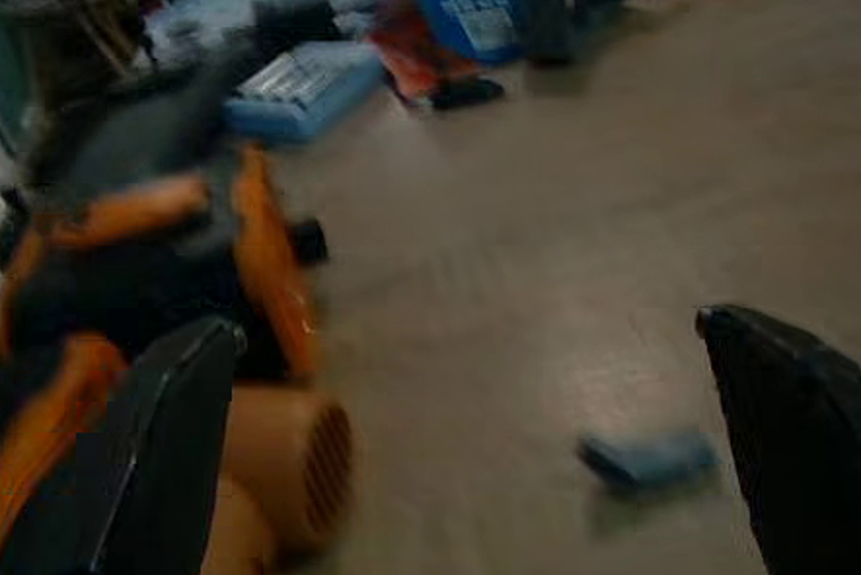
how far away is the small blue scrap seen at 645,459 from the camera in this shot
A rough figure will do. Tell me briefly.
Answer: The camera is separated from the small blue scrap seen at 645,459 by 22 centimetres.
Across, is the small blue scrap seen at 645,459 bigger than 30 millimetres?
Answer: Nope
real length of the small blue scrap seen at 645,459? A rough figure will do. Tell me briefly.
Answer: End to end, the small blue scrap seen at 645,459 spans about 4 centimetres.
